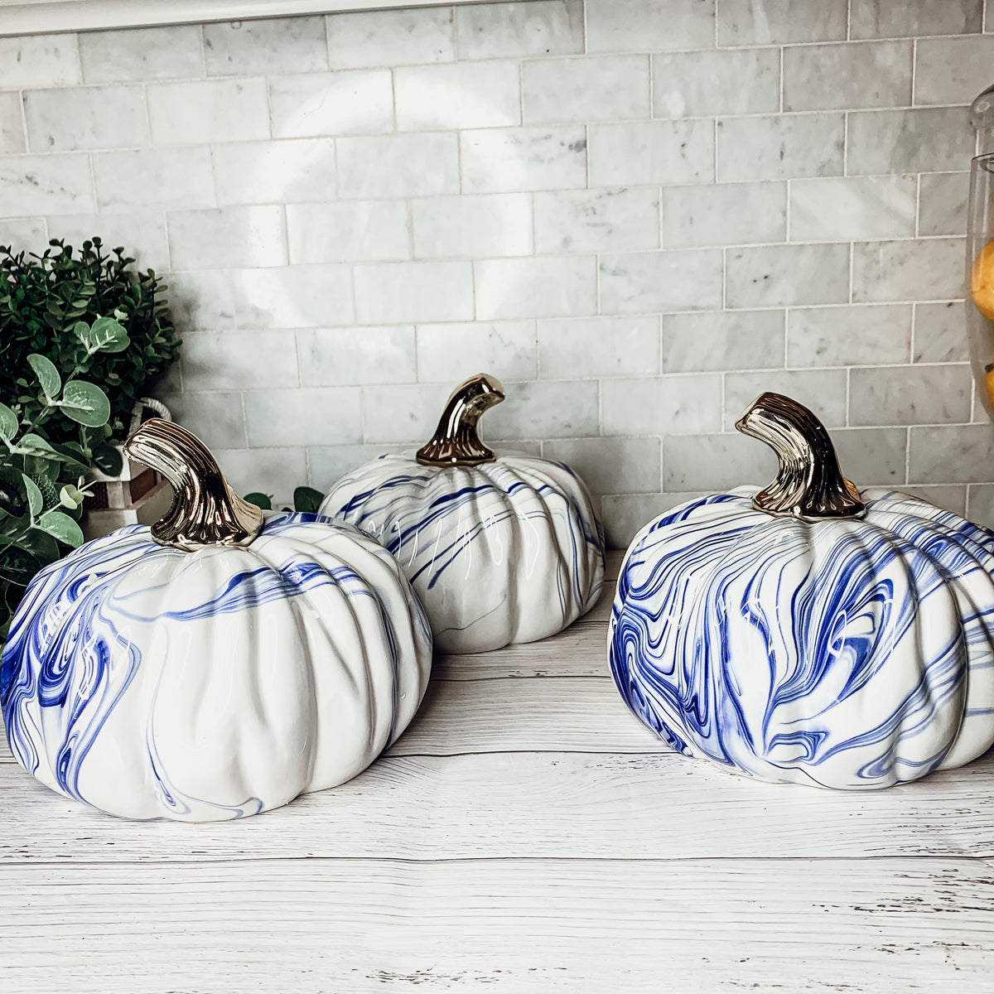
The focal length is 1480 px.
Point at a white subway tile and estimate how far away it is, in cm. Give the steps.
Position in the image: (585, 89)
Edges: (521, 93), (648, 85)
Span in the image = sqrt((648 - 521)^2 + (93 - 85)^2) = 127 px
True span: about 15.3 cm
Distance = focal length * true span / span in the image = 1480 * 15.3 / 127 = 178.3 cm
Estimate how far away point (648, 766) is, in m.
1.35
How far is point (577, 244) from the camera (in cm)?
182.4
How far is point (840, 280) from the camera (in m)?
1.82
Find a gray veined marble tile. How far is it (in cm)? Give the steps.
Position in the image: (846, 75)
Edges: (784, 79), (910, 71)
Span in the image = sqrt((910 - 784)^2 + (79 - 71)^2) = 126 px
True span: about 15.1 cm
Distance = focal length * true span / span in the image = 1480 * 15.1 / 126 = 177.4 cm
